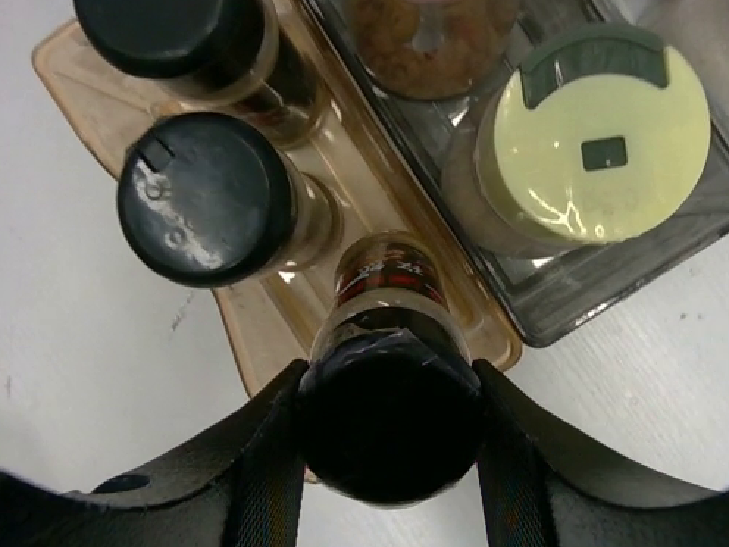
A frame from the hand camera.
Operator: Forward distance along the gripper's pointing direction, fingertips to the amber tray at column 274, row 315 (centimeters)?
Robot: 6.3 centimeters.
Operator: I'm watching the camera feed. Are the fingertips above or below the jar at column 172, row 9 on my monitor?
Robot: Below.
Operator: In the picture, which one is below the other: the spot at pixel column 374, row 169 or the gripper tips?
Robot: The gripper tips.
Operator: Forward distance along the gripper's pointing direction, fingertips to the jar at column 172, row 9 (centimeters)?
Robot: 4.3 centimeters.
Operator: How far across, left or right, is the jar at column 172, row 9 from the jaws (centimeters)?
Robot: Left: 4.7 centimeters.
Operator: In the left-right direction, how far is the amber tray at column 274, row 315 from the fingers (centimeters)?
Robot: Left: 5.0 centimeters.
